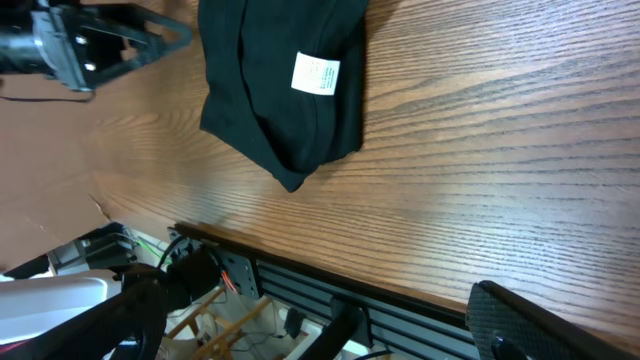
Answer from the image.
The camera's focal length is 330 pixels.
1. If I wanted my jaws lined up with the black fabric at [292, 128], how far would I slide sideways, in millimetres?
Left by 26mm.
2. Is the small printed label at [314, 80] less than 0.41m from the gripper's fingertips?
Yes.
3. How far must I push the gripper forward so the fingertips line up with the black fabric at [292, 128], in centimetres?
Roughly 23.4cm.
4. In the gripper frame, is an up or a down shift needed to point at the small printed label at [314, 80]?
Up.
